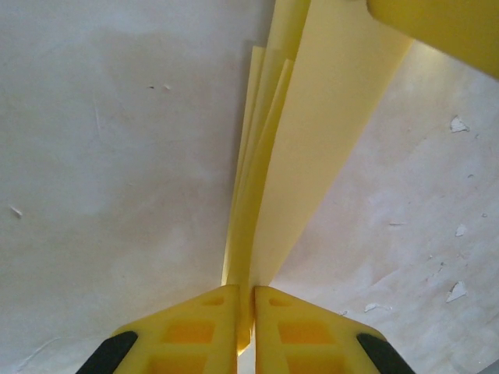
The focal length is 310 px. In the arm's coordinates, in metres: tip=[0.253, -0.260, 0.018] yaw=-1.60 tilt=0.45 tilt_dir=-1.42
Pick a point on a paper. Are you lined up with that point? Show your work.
Paper: pixel (327, 140)
Where the gripper would land: (239, 290)
Error right in the image: about 0.028 m
Error up in the image: about 0.046 m
Image right, in the arm's axes = (cos(yaw), sin(yaw)) = (cos(-1.60), sin(-1.60)) = (-0.029, -1.000)
Image up, in the arm's axes = (-sin(yaw), cos(yaw)) = (1.000, -0.029)
Move = error right * image right + error up * image up = 0.028 * (-0.029, -1.000) + 0.046 * (1.000, -0.029) = (0.045, -0.029) m
Target = tip + move = (0.253, -0.260) + (0.045, -0.029) = (0.298, -0.289) m
Length of the move = sqrt(0.045^2 + (-0.029)^2) = 0.054 m
Lined up (within 0.02 m)? 0.054 >= 0.02, so no
